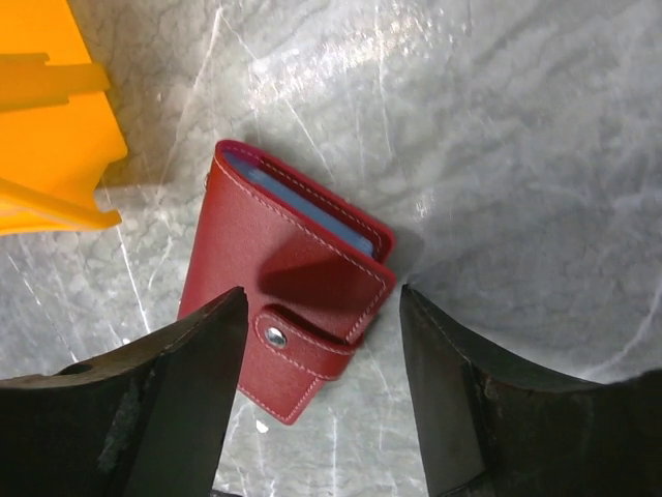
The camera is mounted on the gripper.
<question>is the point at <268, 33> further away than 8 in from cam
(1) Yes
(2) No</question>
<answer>(2) No</answer>
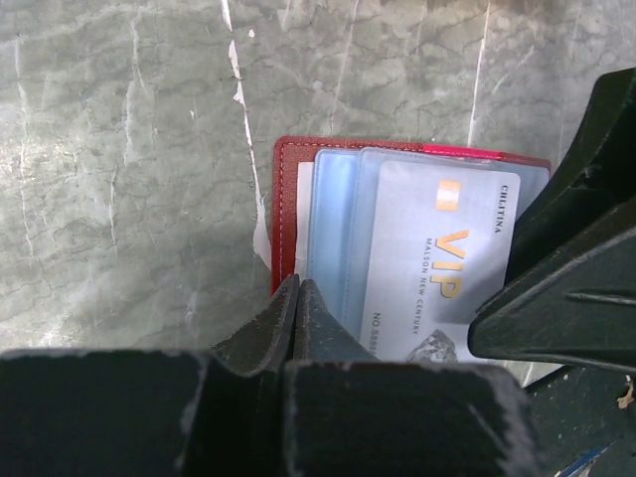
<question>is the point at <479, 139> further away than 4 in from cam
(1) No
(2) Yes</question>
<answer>(2) Yes</answer>
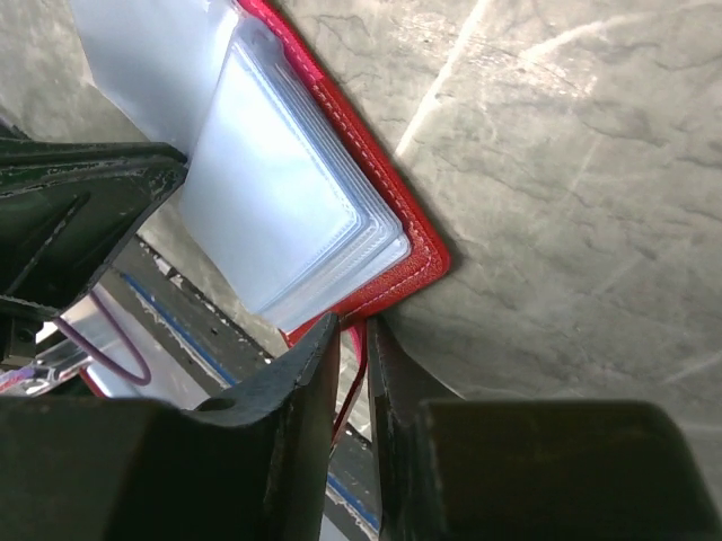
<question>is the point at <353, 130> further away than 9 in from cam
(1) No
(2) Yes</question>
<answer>(1) No</answer>
